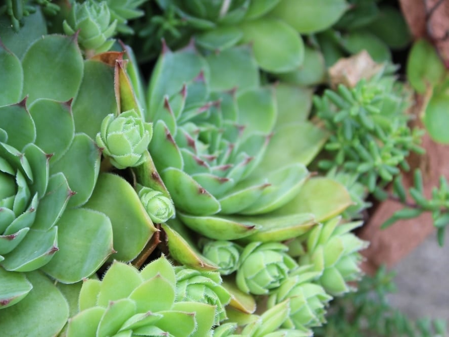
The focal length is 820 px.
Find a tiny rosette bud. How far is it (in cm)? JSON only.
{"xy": [263, 267], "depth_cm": 30.4}
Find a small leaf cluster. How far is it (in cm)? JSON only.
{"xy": [367, 130], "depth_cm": 34.9}
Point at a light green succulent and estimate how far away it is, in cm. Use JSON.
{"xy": [227, 147], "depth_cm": 33.1}
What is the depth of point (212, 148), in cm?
32.9
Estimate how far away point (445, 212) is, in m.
0.354
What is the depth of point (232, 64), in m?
0.356
